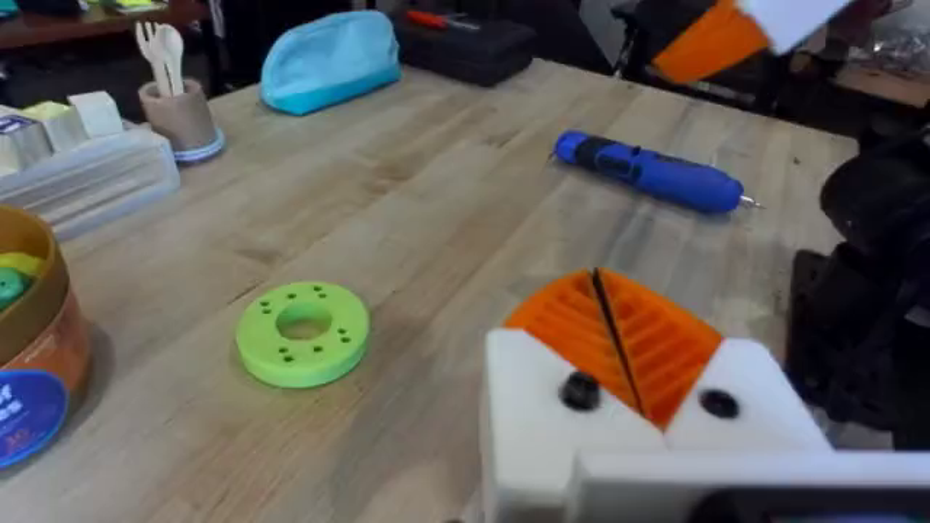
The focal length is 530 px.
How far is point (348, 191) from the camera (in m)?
0.538
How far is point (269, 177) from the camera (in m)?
0.545
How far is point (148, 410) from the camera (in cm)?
32.1
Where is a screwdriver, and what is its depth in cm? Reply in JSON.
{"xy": [648, 169], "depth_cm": 56.6}
